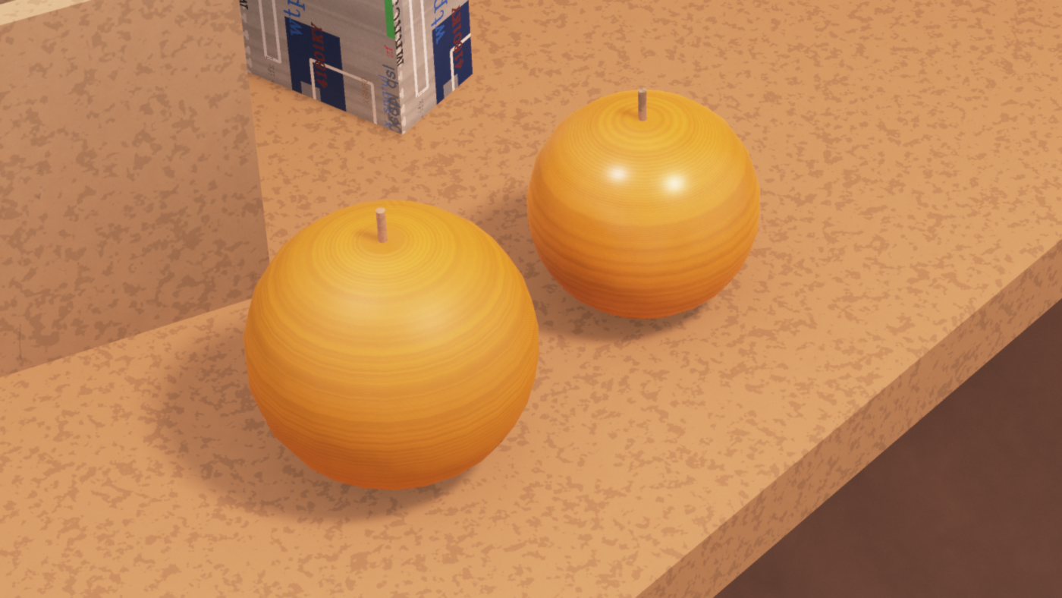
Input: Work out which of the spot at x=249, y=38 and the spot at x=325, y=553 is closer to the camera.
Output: The spot at x=325, y=553
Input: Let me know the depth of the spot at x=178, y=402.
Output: Around 87.1 cm
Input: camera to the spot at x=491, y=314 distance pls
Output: Around 80.2 cm
